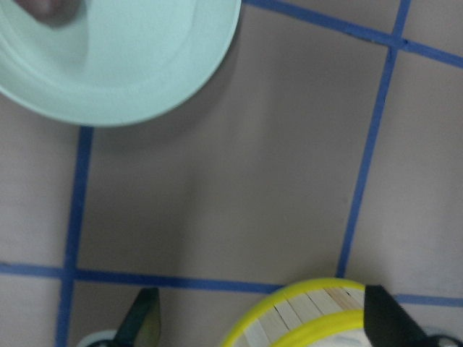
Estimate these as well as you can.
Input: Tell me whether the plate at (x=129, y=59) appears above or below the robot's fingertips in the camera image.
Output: above
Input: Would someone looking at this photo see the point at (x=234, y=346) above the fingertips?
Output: no
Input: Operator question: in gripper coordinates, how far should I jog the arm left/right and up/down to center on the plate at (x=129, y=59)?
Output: left: 9.0 centimetres; up: 13.3 centimetres
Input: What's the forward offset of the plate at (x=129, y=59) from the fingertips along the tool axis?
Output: 10.2 centimetres
